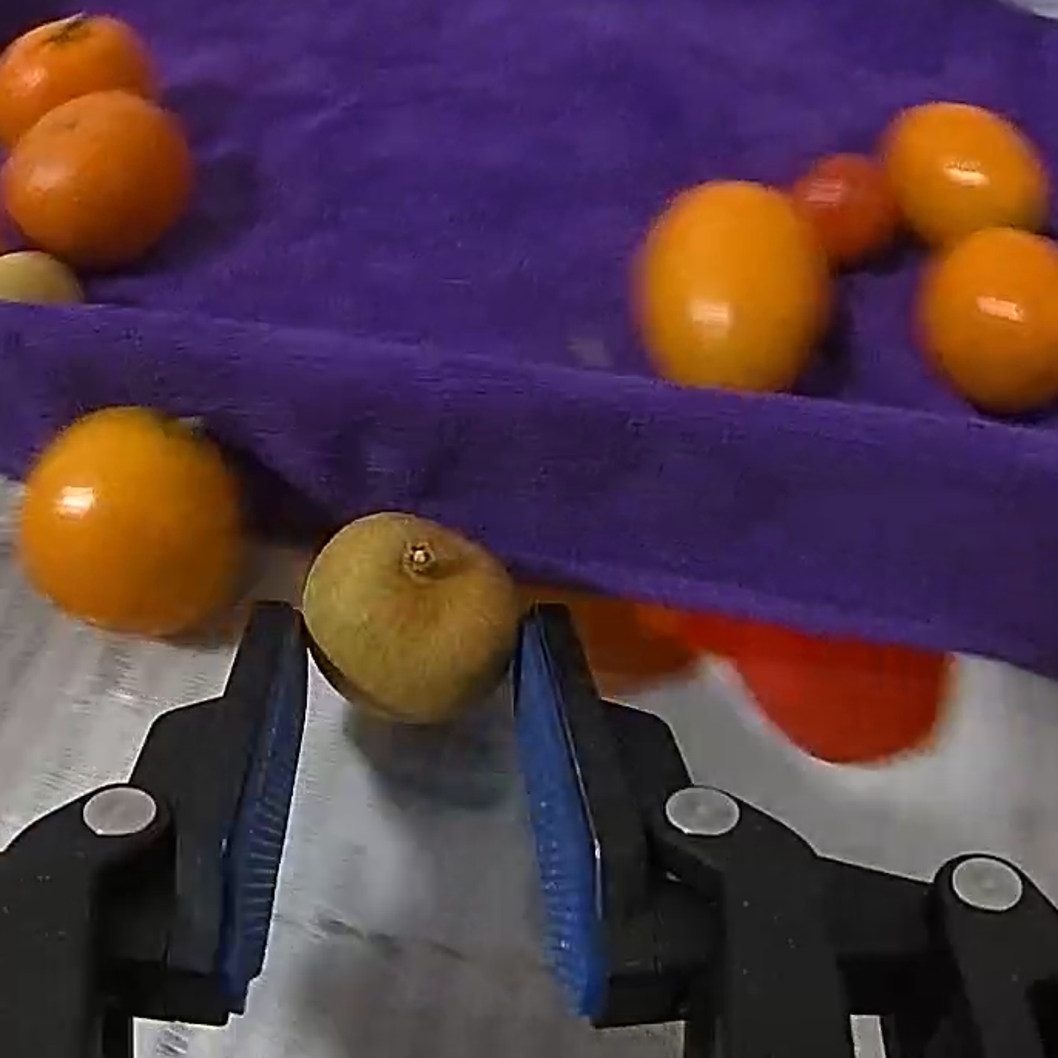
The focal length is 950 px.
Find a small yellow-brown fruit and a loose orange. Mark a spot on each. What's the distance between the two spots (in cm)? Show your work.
Small yellow-brown fruit: at (412, 614), depth ≈ 11.1 cm
Loose orange: at (131, 522), depth ≈ 12.7 cm
Difference across the image ≈ 4.0 cm
Depth difference = 12.7 − 11.1 = 1.6 cm
Total distance = √(difference across the image² + depth difference²) = √(4.0² + 1.6²) = 4.3 cm
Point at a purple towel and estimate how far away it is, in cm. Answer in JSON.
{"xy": [471, 113], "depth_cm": 22.8}
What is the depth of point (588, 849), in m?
0.076
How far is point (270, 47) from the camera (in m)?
0.265
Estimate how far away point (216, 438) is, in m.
0.139
